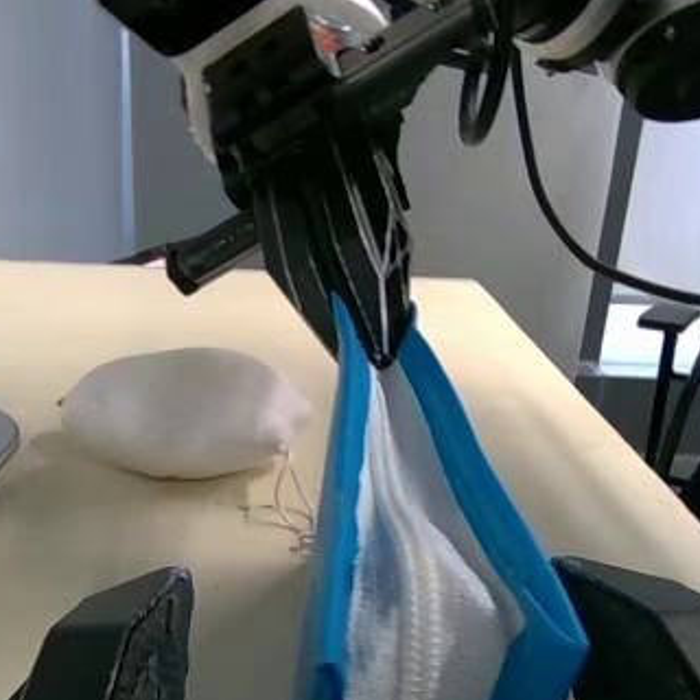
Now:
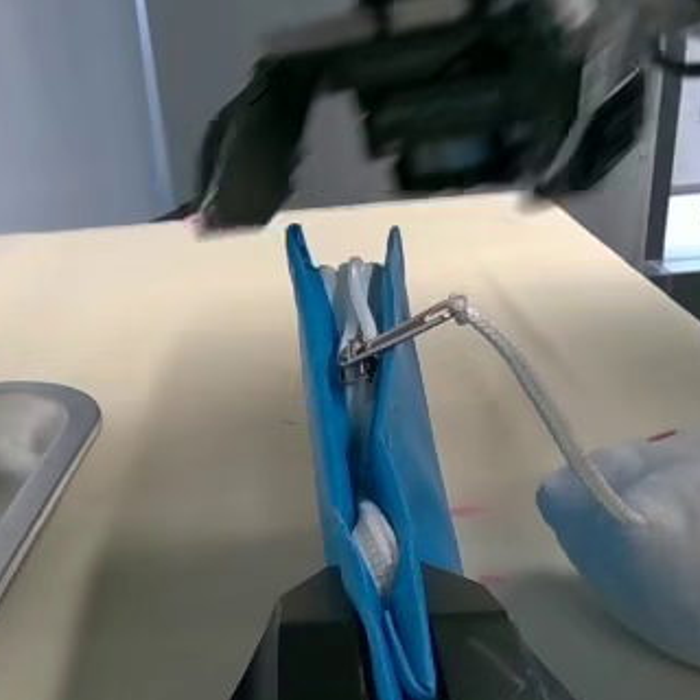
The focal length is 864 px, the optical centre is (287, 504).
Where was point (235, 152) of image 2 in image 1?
moved
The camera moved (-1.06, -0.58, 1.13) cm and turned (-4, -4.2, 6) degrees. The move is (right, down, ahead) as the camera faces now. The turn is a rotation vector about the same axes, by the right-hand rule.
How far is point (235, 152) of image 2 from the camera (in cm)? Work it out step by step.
In image 1: it moved, so can't triangulate
Depth by eye ~ 21.4 cm
